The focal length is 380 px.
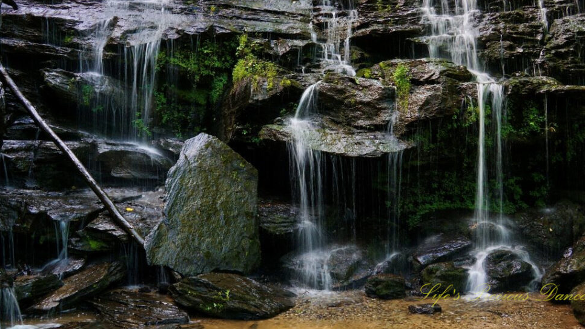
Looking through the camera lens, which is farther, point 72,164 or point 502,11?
point 502,11

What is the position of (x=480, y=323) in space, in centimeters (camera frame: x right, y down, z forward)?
(254, 214, 519)

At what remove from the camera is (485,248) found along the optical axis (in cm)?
768

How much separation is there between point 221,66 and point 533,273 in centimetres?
839

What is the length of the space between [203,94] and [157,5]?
3471mm

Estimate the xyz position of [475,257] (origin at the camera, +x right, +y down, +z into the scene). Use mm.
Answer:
(3476, 1775, 7310)

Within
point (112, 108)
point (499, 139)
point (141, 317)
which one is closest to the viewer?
point (141, 317)

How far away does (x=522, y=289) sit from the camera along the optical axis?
672 cm

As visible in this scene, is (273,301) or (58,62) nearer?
(273,301)

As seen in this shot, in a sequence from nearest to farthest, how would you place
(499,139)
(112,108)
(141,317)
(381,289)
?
(141,317), (381,289), (499,139), (112,108)

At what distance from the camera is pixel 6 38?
9.04 metres

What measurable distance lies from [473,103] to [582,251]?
10.5 feet

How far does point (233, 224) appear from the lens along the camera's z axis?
6.78 meters

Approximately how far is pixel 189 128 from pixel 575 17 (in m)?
10.2

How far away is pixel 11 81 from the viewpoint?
7.26m

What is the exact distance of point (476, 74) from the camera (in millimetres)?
9189

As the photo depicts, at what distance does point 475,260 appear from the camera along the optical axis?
7240 mm

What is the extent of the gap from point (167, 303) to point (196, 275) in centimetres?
59

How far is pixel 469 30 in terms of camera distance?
10.4m

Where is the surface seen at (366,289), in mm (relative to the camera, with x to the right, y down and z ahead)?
(1257, 2132, 6553)

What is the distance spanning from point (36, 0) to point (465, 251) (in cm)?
1264

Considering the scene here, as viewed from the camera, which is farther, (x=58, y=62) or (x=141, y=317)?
(x=58, y=62)

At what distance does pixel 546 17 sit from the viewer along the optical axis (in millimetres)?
10028
